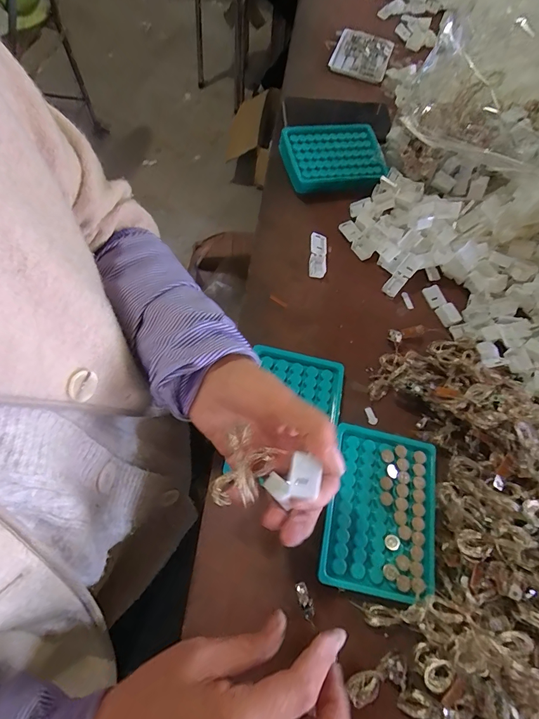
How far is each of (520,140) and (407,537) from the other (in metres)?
0.464

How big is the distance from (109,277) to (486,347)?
39.2cm

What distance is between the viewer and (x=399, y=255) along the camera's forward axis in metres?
0.449

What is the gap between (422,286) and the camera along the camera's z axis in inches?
17.74

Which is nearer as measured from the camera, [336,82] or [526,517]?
[526,517]

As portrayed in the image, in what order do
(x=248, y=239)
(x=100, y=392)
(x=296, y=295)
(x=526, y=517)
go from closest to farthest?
(x=100, y=392) → (x=526, y=517) → (x=296, y=295) → (x=248, y=239)

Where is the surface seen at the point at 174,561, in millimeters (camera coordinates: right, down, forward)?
(-108, 229, 419)

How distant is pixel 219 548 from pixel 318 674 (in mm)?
117

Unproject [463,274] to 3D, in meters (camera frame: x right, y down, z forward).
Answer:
(0.238, -0.104, 0.452)

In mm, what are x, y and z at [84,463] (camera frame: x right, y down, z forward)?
(-141, 79, 282)

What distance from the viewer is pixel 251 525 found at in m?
0.316

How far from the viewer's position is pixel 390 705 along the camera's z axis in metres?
0.280

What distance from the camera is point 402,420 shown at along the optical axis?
37.8cm

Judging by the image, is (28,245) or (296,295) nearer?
(28,245)

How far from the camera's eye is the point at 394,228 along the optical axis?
46.8 centimetres

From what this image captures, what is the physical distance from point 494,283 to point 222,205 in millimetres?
1340

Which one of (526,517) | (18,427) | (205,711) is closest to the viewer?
(205,711)

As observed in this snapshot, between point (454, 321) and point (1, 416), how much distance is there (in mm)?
435

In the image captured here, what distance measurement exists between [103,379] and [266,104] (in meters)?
1.786

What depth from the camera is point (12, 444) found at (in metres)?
0.222

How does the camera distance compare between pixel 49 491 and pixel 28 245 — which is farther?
pixel 49 491

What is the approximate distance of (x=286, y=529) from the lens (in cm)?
24.4

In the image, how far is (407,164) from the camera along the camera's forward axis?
0.493m
